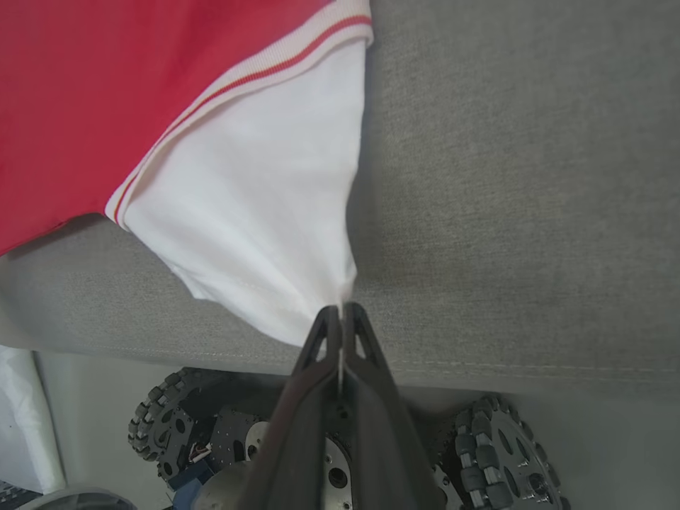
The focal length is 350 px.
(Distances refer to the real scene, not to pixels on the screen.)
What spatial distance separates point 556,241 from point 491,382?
0.054 meters

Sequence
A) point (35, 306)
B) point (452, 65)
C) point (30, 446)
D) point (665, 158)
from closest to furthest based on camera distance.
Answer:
1. point (665, 158)
2. point (452, 65)
3. point (35, 306)
4. point (30, 446)

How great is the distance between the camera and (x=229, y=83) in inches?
6.07

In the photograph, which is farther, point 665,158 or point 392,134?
point 392,134

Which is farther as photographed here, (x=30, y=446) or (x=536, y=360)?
(x=30, y=446)

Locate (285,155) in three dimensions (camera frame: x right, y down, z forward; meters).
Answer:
(-0.022, -0.040, 0.144)

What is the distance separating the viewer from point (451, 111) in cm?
12.6

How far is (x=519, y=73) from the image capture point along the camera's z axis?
116 mm

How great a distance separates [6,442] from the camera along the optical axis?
129.7 cm

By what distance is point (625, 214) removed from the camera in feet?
0.336

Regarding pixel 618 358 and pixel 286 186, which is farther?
pixel 286 186

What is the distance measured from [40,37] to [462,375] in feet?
1.103

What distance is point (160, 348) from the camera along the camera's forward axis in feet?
0.714

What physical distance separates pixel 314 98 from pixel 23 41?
264 millimetres

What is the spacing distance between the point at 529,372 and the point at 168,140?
184 mm

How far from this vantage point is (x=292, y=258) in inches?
5.45

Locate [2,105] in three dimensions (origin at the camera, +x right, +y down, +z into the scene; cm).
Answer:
(-26.8, -11.9, 27.1)

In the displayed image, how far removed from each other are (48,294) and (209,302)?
20.1 centimetres

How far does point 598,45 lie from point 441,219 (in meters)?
0.067

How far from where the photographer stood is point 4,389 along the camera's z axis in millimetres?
1239

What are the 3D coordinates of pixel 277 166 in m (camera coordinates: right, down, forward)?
(-0.026, -0.036, 0.146)

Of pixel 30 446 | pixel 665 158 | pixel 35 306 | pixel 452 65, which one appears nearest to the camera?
pixel 665 158

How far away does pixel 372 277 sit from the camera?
14.3 cm
